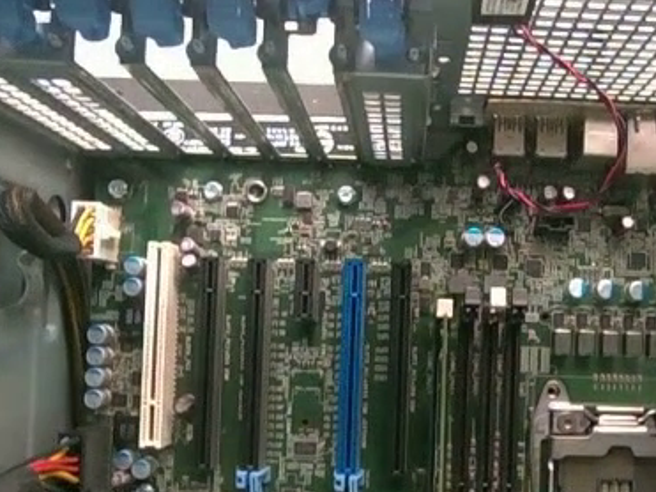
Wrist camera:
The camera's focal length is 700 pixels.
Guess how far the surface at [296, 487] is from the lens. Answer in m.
0.30
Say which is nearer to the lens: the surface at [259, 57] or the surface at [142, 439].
surface at [259, 57]
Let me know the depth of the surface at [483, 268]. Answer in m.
0.30
